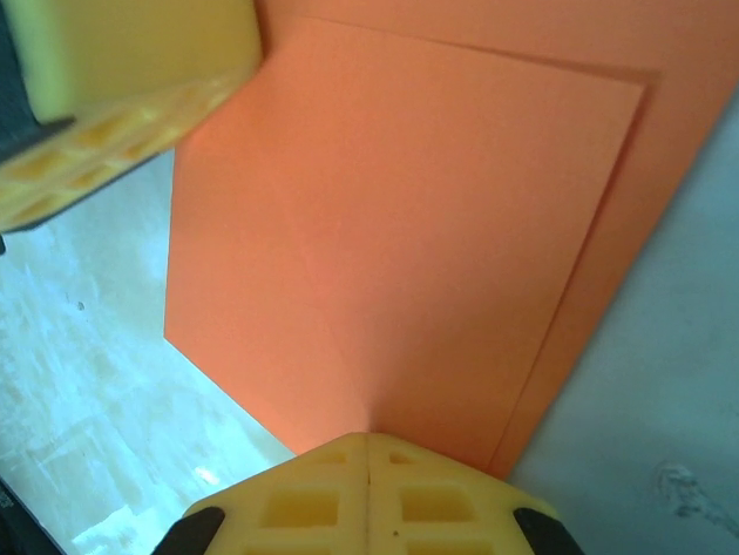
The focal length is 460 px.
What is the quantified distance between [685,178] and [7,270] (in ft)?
0.78

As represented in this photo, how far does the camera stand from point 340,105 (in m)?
0.08

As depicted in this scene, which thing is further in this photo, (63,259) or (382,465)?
(63,259)

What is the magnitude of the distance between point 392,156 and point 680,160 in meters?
0.04

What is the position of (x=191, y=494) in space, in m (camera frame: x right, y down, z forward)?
(-0.057, 0.069, 0.145)

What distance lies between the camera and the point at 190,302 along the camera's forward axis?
0.12 m

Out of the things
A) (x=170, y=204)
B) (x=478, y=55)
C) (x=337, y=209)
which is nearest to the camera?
(x=478, y=55)

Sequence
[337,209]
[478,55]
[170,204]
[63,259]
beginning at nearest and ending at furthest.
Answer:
1. [478,55]
2. [337,209]
3. [170,204]
4. [63,259]

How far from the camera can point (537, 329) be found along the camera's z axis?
66 millimetres

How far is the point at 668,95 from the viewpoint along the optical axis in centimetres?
5.1

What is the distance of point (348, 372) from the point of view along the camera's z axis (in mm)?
90

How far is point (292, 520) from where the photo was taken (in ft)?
0.23

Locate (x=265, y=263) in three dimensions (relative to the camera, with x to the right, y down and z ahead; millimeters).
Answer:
(-22, -3, 96)

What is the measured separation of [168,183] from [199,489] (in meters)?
0.09

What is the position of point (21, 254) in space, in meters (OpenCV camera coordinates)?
(-0.138, -0.009, 0.181)

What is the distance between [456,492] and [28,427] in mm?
259

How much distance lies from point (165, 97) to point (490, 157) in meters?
0.05

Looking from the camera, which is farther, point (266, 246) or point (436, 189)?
point (266, 246)

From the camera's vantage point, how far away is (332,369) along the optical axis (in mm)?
93

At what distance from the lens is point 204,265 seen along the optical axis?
110mm

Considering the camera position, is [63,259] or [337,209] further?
[63,259]

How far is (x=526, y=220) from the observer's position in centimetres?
6.3

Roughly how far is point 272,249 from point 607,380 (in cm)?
6.4
